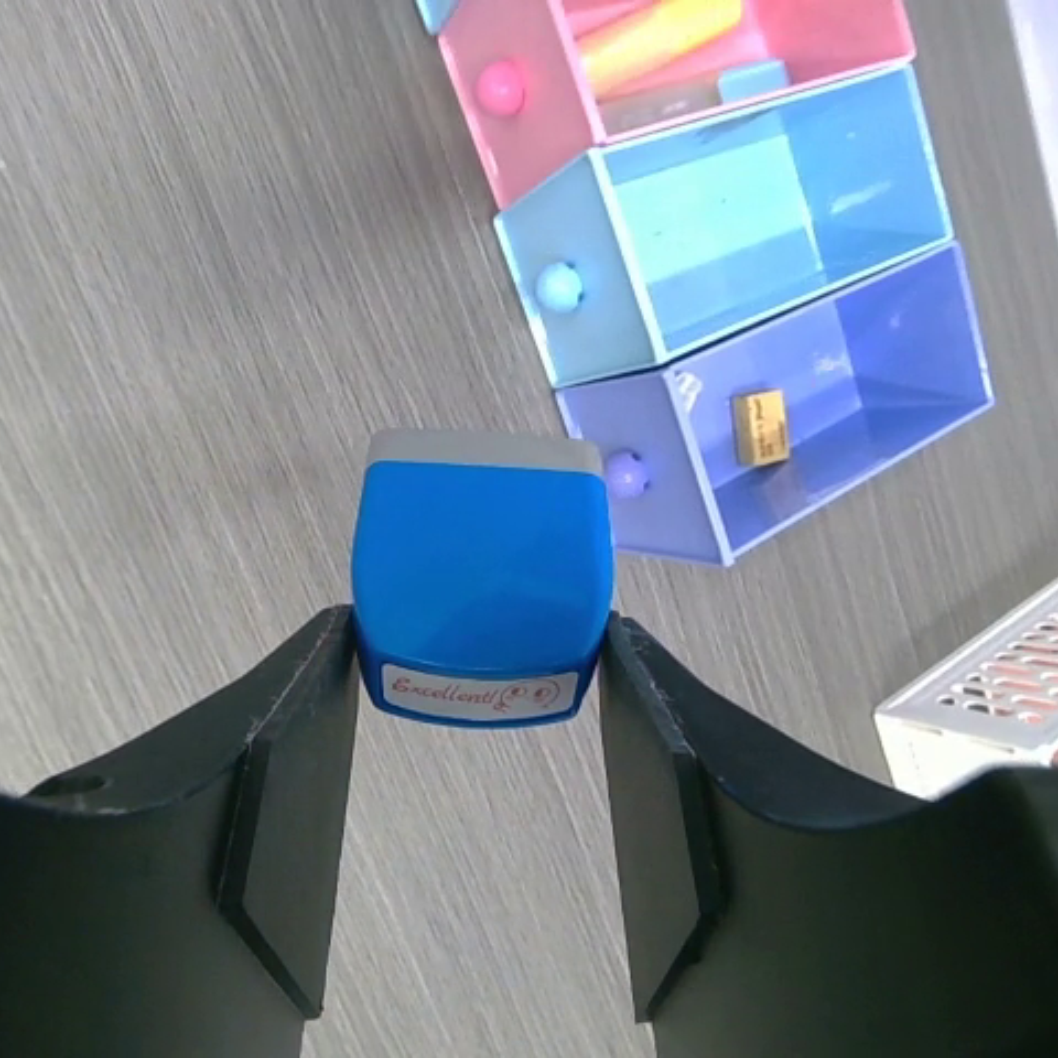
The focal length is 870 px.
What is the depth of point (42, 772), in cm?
28.4
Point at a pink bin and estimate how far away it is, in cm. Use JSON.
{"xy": [499, 58], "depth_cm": 30.9}
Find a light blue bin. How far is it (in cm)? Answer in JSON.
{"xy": [563, 236], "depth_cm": 31.2}
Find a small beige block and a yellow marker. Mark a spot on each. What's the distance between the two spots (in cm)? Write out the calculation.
Small beige block: at (752, 426), depth ~ 38.7 cm
Yellow marker: at (660, 38), depth ~ 35.6 cm
Difference in the image plane ~ 16.5 cm
Depth difference = 38.7 - 35.6 = 3.1 cm
Total distance = sqrt(difference in the image plane**2 + depth difference**2) = sqrt(16.5**2 + 3.1**2) = 16.8 cm
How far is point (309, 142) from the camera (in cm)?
31.8
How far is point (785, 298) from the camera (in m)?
0.340
